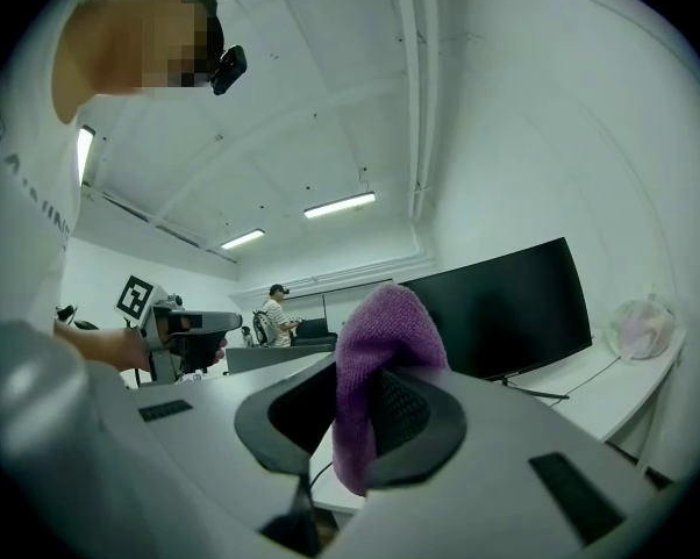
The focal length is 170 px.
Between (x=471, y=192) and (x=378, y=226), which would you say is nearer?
(x=471, y=192)

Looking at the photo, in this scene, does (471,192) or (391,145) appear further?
(391,145)

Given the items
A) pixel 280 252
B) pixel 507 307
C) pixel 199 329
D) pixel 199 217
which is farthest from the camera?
pixel 280 252

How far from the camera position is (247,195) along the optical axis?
9.516ft

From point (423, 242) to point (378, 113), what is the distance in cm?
277.5

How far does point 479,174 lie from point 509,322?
1.730 m

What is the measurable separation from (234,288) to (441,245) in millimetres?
5849

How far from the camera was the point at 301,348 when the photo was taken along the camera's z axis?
94.6 centimetres

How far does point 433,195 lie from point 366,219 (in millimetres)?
1677

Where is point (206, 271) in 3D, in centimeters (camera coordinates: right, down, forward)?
(-396.7, -17.8, 409.1)

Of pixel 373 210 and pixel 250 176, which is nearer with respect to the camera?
pixel 250 176

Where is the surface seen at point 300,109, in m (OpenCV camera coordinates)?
(-0.626, -2.075, 1.577)

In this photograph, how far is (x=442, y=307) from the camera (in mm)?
514

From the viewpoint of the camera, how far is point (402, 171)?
110.41 inches

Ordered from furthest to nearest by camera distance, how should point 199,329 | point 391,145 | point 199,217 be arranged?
point 199,217
point 391,145
point 199,329

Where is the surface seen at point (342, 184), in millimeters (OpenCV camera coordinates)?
(-148, -1778, 3009)

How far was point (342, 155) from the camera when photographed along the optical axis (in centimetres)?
239.7

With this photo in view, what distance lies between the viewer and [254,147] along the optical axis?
1.958 meters

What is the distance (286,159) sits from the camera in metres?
2.323

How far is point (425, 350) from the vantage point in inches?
3.57

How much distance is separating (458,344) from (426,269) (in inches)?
142.11

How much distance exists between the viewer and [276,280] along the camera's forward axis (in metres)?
4.654

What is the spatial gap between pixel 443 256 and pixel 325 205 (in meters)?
2.547
